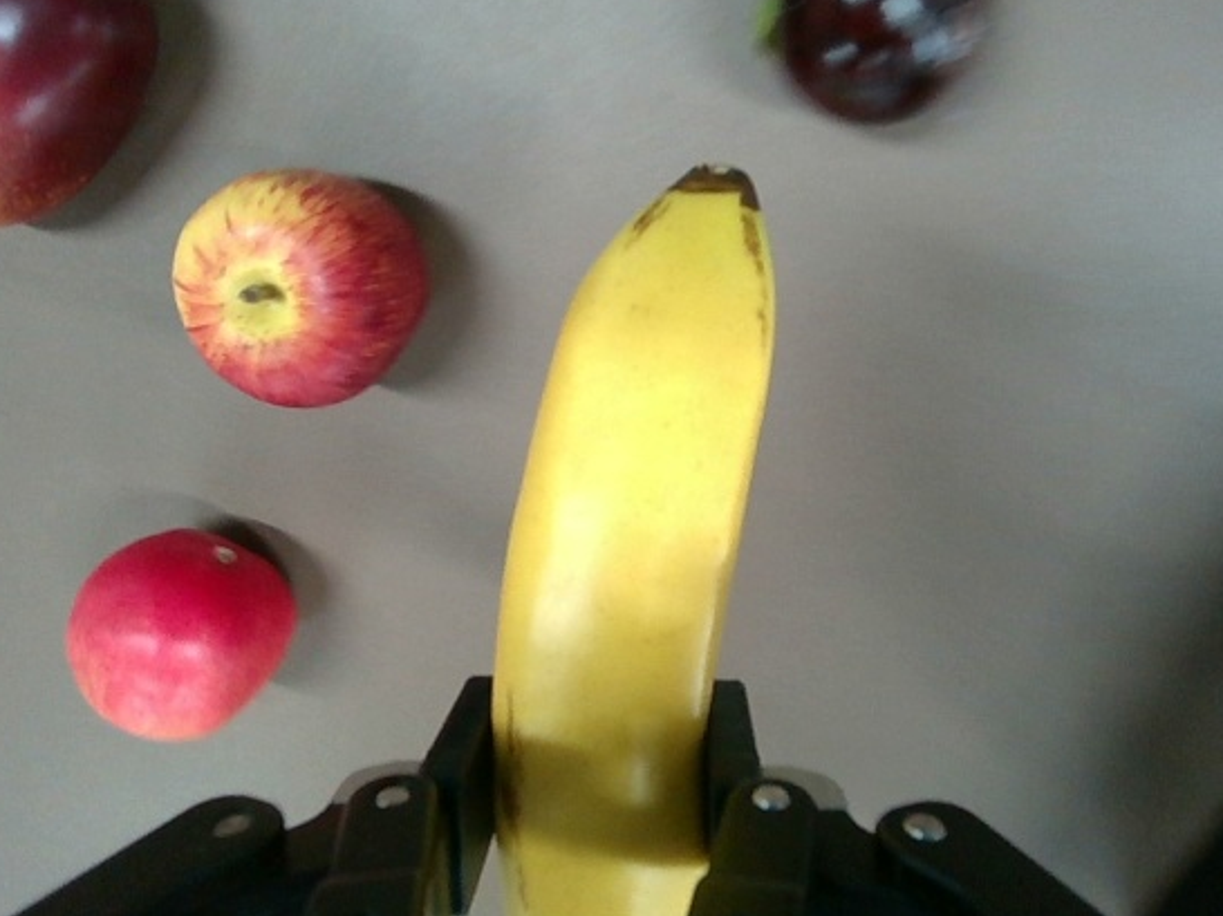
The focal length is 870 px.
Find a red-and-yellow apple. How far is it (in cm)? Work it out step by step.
Pixel: (184, 621)
Endpoints: (107, 560), (248, 701)
Span in pixels = √((248 - 107)² + (701 - 560)²) = 199 px
Real span ≈ 7.4 cm
Depth = focal length × real span / span in pixels = 870 × 7.4 / 199 = 32.4 cm
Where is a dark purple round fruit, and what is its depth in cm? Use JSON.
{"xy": [881, 5], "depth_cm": 21.9}
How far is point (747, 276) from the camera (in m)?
0.12
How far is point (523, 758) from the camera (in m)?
0.13
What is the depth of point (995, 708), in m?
0.34
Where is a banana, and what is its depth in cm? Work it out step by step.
Pixel: (628, 520)
Endpoints: (509, 546), (731, 576)
Span in pixels = √((731 - 509)² + (576 - 546)²) = 224 px
Real span ≈ 3.3 cm
Depth = focal length × real span / span in pixels = 870 × 3.3 / 224 = 12.8 cm
